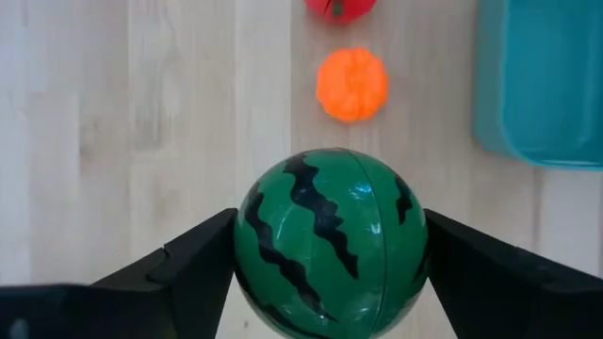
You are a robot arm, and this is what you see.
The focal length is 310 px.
How far from the point at (541, 321) is the point at (513, 324) in centimetres?
Answer:
Around 0.8 centimetres
please estimate depth for the point at (124, 121)
In centimetres, please.
Answer:
Around 26.2 centimetres
Depth of the point at (541, 321) from the viewer in centimetres?
Answer:
Around 5.8 centimetres
Report the point-to-point distance between the point at (409, 275) and the point at (54, 80). In centimetres, please.
Answer:
Around 33.0 centimetres
Is the point at (54, 80) nearer to the camera than the point at (513, 324), or the other way round?
Answer:
The point at (513, 324)
How far is the point at (454, 107) from where the picture was taken in centimetres?
Answer:
Around 23.7 centimetres
